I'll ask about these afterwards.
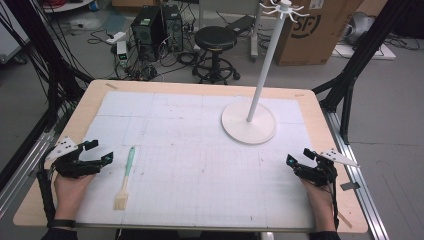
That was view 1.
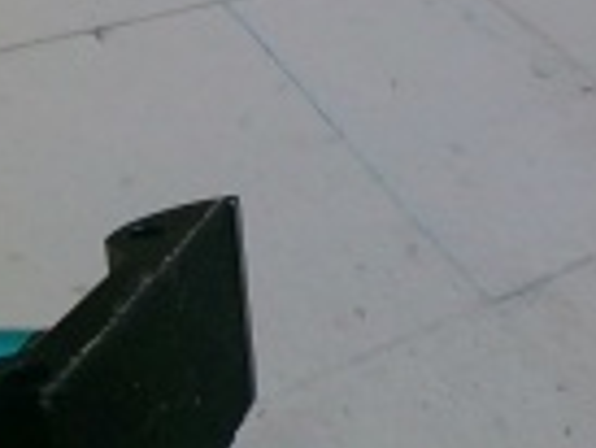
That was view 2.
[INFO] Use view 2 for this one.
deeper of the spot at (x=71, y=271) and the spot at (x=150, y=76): the spot at (x=150, y=76)
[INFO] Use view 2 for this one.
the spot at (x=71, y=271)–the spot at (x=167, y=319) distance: 10.1 cm
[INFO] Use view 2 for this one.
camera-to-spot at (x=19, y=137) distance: 21.5 cm
